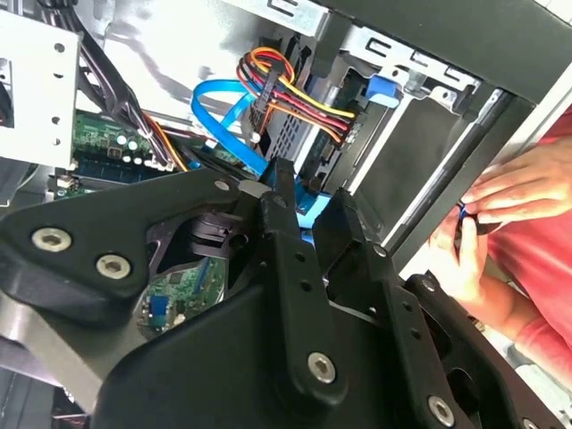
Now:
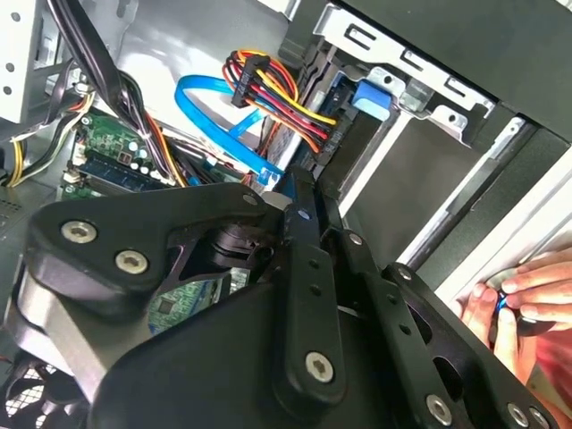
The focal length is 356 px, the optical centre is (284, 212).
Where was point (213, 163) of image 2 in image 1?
[212, 146]
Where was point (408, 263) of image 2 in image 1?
[414, 213]
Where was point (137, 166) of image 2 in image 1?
[129, 159]
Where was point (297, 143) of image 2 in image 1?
[315, 135]
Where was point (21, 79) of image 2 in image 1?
[68, 129]
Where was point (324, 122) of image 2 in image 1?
[344, 116]
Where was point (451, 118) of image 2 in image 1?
[445, 95]
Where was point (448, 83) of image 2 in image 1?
[446, 72]
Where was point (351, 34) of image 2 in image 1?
[371, 46]
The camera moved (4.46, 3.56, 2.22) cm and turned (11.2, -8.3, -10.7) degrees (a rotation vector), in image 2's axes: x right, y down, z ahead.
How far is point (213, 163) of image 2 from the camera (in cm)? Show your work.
Match in image 1: (212, 146)
Lens distortion: small
Corrected for the turn = (212, 146) rotated by (-11.2, 8.3, 10.7) degrees = (272, 210)
Parallax in x = 272 − 213 = 59 px
Pixels from centre = 272 − 284 = -12 px
Depth = (focal length × move right − pixels from centre × move ahead) / parallax = (356 × 4.46 − (-12) × 2.22) / 59 = (1587.76 − (-26.64)) / 59 = 1614.4 / 59 = 27.4 cm
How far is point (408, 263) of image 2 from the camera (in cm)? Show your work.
Match in image 1: (414, 213)
Lens distortion: small
Corrected for the turn = (414, 213) rotated by (-11.2, 8.3, 10.7) degrees = (471, 318)
Parallax in x = 471 − 408 = 63 px
Pixels from centre = 471 − 284 = 187 px
Depth = (focal length × move right − pixels from centre × move ahead) / parallax = (356 × 4.46 − 187 × 2.22) / 63 = (1587.76 − 415.14) / 63 = 1172.62 / 63 = 18.6 cm
